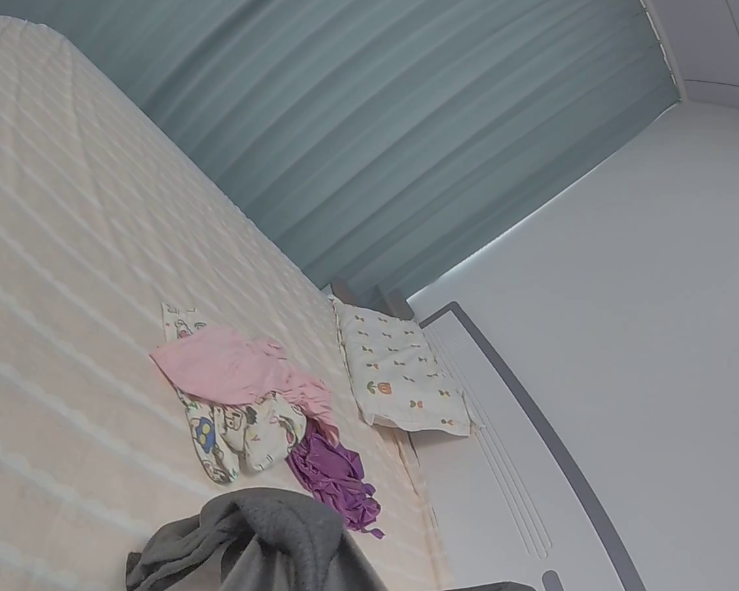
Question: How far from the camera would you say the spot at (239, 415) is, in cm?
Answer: Maybe 43.4 centimeters.

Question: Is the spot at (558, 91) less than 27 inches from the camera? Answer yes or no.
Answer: no

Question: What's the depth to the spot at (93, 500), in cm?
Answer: 21.7 centimeters.

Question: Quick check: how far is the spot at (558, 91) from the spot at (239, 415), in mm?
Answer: Close to 2062 millimeters.

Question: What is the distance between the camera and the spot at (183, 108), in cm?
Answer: Somewhere near 131.4 centimeters.

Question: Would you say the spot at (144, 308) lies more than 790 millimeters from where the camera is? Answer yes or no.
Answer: no

